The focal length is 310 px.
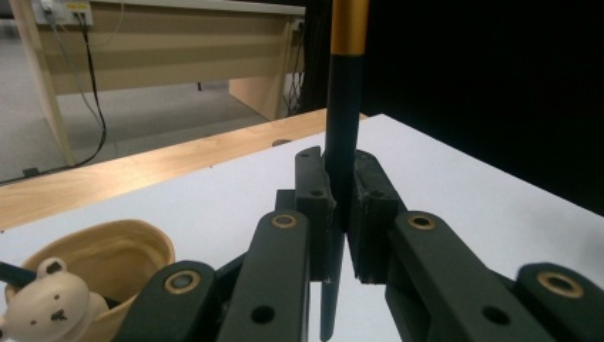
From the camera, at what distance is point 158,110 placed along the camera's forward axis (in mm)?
2003

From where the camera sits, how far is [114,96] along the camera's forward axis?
2071mm

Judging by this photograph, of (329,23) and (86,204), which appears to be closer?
(86,204)

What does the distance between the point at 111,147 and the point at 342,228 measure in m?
1.798

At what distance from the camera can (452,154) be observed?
535mm

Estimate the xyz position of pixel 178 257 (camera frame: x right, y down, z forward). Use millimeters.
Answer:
(-109, 76, 273)

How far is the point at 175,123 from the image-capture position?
6.225 ft

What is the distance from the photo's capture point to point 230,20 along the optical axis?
152.5 centimetres

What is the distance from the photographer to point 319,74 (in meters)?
1.505

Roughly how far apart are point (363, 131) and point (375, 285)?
0.329 meters

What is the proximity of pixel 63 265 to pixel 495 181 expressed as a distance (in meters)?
0.532

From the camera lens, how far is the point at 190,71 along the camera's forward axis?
60.64 inches

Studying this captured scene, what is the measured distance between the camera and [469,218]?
0.390 meters

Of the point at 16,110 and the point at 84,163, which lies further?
the point at 16,110

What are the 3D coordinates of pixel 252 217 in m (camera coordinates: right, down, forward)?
(-0.052, 0.049, 0.330)

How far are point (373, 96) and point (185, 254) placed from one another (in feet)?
3.600

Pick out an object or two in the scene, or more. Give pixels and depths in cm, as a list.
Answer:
- brush (339, 143): 8.9 cm
- holder (106, 257): 19.7 cm
- gold ferrule (349, 24): 7.8 cm

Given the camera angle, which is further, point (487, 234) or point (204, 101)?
point (204, 101)
